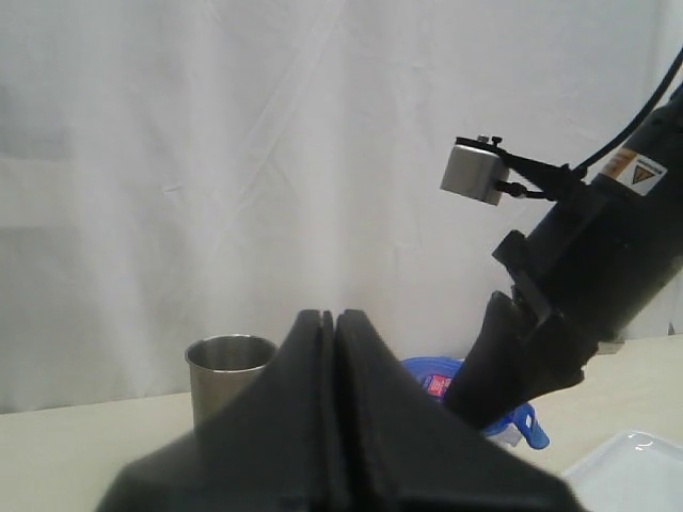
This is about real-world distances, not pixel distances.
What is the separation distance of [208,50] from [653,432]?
62.6 centimetres

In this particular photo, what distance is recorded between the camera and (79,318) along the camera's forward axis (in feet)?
1.835

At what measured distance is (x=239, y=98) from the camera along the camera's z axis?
57.1 cm

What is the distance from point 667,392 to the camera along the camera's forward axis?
26.40 inches

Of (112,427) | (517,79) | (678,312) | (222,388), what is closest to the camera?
(222,388)

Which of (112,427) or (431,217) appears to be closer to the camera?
(112,427)

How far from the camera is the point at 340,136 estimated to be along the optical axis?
61.9 centimetres

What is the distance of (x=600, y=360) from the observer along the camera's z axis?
759 mm

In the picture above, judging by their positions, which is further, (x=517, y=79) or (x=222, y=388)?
(x=517, y=79)

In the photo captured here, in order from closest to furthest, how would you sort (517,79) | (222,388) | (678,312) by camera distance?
(222,388) < (517,79) < (678,312)

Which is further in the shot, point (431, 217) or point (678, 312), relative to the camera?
point (678, 312)

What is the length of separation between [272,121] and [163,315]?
0.249m

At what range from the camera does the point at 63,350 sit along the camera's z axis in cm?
56.0

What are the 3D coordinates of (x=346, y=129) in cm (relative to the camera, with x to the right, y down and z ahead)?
(0.7, -12.1, 61.9)

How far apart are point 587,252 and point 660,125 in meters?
0.076

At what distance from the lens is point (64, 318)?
0.554 m

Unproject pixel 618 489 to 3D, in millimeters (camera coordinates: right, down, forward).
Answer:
(252, 232, 479)

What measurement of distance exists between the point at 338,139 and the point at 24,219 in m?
0.339

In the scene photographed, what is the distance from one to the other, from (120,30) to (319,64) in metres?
0.206

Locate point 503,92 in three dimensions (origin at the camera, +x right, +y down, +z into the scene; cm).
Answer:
(20.9, -18.0, 67.7)

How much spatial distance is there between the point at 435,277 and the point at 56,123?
1.567 ft

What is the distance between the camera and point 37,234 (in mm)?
531

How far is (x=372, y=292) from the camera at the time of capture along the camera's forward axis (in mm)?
676
